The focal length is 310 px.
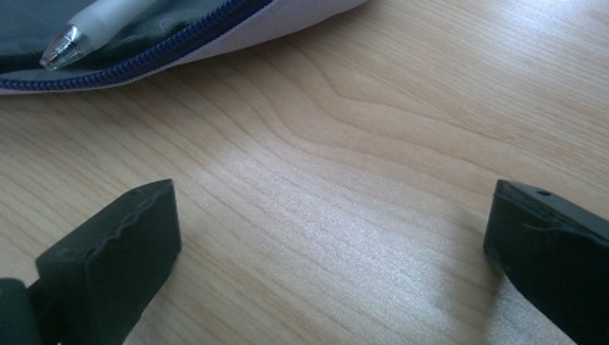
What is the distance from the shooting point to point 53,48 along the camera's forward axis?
0.337 feet

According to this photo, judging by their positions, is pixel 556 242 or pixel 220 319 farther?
pixel 220 319

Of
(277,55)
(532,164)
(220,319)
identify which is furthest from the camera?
(277,55)

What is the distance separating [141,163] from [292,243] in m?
0.06

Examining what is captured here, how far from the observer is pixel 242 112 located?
11.9cm

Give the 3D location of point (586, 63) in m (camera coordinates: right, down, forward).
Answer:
(0.118, -0.045, 0.129)

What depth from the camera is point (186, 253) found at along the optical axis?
95 millimetres

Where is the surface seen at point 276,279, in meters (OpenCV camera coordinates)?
(-0.008, 0.032, 0.092)

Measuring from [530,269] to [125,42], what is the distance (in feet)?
0.47

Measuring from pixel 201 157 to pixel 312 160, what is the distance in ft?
0.13

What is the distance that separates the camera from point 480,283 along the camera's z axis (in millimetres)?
91

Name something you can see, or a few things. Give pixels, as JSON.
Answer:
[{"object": "clear pen", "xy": [92, 23]}]

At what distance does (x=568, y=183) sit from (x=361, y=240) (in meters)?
0.07

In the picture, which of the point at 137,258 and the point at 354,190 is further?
the point at 354,190

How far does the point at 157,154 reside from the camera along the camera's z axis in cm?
11.1

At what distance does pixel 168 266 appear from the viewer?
0.08m

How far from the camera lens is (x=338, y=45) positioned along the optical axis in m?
0.13

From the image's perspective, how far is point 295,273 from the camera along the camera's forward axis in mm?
93
